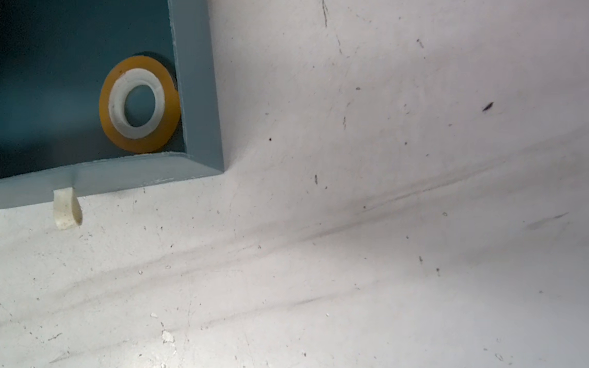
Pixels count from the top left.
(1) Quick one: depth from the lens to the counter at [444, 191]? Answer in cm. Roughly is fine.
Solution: 19 cm.
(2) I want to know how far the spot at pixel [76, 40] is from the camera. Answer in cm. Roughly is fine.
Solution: Depth: 23 cm.
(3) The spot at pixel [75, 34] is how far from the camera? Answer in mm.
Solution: I'd say 230 mm.
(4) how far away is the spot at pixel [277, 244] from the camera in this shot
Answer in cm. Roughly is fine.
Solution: 20 cm.
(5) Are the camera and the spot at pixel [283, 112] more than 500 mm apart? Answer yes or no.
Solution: No.
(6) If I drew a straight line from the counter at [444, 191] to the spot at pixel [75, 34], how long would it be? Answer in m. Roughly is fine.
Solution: Approximately 0.25 m.
